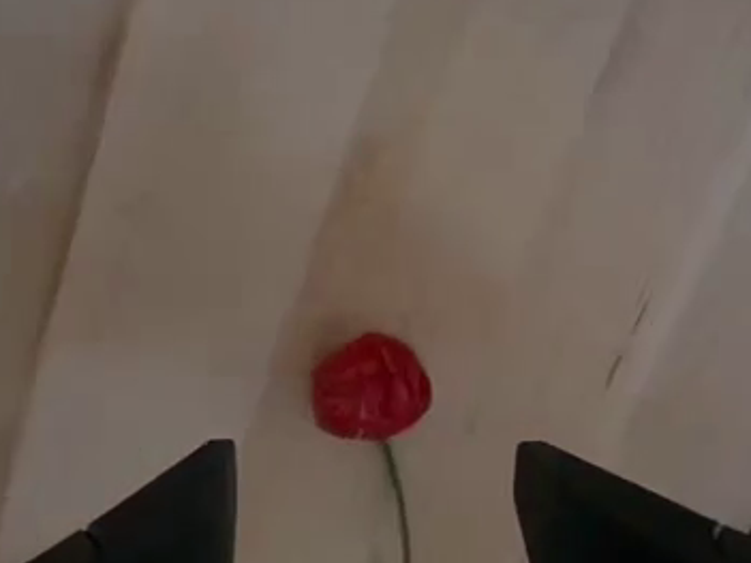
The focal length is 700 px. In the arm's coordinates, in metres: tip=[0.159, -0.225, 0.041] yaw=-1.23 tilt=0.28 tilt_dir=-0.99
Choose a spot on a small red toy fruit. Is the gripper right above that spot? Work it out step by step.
Small red toy fruit: at (371, 386)
Spot straight below the gripper: (305, 387)
Gap right in the image: about 0.013 m
Gap up in the image: about 0.002 m
Image right, in the arm's axes = (cos(yaw), sin(yaw)) = (cos(-1.23), sin(-1.23)) = (0.334, -0.942)
Image up, in the arm's axes = (-sin(yaw), cos(yaw)) = (0.942, 0.334)
Move = gap right * image right + gap up * image up = 0.013 * (0.334, -0.942) + 0.002 * (0.942, 0.334) = (0.006, -0.012) m
New position = tip + move = (0.159, -0.225) + (0.006, -0.012) = (0.165, -0.237) m
Distance to move = sqrt(0.006^2 + (-0.012)^2) = 0.013 m
Lined up (within 0.02 m)? 0.013 < 0.02, so yes
